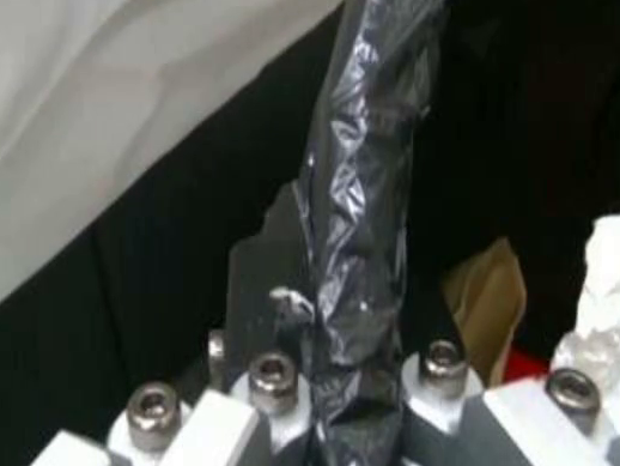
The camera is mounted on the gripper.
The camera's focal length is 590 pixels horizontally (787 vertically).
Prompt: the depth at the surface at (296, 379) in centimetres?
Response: 9.4 centimetres

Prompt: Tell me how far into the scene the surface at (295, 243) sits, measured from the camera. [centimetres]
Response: 11.2 centimetres

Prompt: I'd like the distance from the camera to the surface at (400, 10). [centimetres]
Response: 9.8 centimetres

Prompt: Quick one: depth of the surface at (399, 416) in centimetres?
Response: 9.5 centimetres

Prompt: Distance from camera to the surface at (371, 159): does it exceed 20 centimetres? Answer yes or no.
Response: No

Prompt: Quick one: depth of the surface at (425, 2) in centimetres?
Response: 9.9 centimetres

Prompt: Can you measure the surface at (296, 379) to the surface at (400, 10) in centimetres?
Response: 4.9 centimetres

